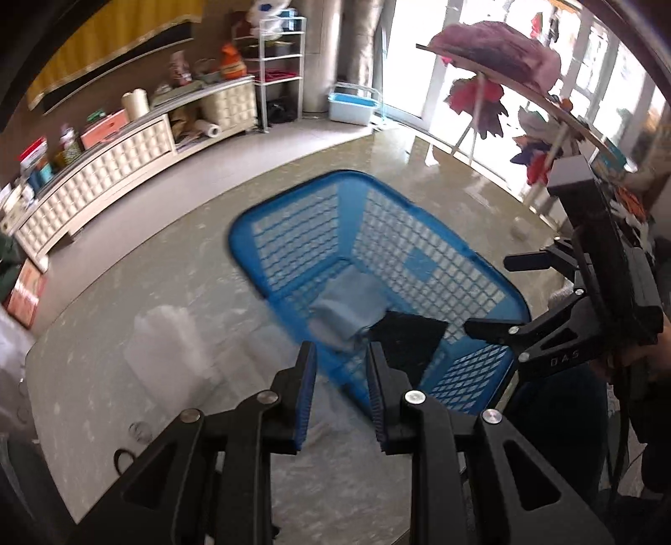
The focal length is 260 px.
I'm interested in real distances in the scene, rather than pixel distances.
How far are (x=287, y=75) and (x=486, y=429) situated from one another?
6.097 ft

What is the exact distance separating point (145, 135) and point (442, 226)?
1.474 metres

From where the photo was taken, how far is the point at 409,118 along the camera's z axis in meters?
1.657

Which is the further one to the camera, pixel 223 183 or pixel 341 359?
pixel 223 183

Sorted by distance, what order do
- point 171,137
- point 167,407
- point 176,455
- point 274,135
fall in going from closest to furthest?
point 176,455 → point 167,407 → point 171,137 → point 274,135

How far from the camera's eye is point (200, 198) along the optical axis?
40.75 inches

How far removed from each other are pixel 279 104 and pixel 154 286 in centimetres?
166.6

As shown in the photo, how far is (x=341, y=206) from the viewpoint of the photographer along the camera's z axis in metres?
0.288

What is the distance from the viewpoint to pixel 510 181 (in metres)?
1.415

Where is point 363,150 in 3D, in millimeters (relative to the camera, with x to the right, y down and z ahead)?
(54, -305, 544)

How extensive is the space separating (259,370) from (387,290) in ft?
0.615

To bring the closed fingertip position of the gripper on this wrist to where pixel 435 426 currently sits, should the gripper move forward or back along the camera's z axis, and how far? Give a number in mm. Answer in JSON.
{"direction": "back", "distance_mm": 71}

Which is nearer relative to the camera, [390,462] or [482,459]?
[482,459]

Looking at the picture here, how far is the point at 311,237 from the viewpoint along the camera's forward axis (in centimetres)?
29.2

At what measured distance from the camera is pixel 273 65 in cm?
120.1

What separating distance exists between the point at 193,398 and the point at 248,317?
4.88 inches

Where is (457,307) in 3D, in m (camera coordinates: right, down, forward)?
(0.129, 0.029, 0.262)

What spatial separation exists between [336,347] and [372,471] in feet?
0.487

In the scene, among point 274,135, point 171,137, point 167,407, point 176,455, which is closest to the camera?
point 176,455

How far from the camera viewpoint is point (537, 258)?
0.189m

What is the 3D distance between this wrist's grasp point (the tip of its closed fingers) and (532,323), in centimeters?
12.7

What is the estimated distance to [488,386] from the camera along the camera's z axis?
0.161 m

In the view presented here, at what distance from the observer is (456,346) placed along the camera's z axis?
0.279 metres

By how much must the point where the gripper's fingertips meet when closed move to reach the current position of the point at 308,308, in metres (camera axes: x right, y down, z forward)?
(-0.038, -0.001, 0.179)

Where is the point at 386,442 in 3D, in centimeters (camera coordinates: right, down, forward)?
(1.3, 4.6, 6.1)

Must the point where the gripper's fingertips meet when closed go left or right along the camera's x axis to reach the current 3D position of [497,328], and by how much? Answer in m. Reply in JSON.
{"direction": "right", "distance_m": 0.108}

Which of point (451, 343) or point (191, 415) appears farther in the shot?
point (451, 343)
